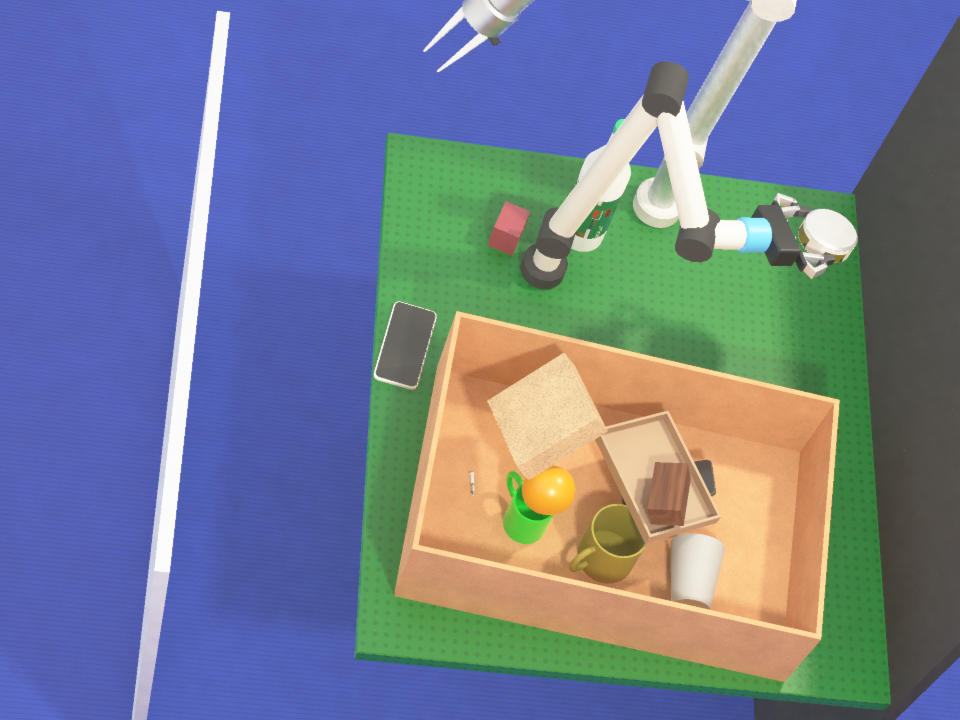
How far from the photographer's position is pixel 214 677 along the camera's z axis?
12.390 feet

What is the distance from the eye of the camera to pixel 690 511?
323.6cm

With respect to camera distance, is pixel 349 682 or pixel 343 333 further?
pixel 343 333

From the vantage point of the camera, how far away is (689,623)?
310.7 cm

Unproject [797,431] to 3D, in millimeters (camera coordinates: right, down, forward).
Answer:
(496, 112, 3374)

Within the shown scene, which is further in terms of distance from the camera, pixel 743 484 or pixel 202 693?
pixel 202 693

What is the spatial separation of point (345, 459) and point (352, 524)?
0.133 meters

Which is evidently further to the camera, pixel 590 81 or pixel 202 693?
pixel 590 81

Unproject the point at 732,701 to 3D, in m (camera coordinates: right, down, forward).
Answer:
(0.460, 0.623, 3.938)

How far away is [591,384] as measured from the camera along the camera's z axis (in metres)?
3.348

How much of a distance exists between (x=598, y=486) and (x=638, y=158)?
132.8 centimetres

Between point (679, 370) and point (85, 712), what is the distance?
122.0cm

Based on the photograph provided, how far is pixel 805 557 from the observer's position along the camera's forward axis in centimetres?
324.6

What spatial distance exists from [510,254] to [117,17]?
1.322 metres

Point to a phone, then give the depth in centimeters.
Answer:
(405,345), 338.3 centimeters

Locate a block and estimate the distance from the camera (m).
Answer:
(669, 494), 3.180 m

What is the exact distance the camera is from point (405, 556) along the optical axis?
10.263 ft

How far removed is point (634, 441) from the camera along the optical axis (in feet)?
10.743

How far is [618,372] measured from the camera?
3.305 meters
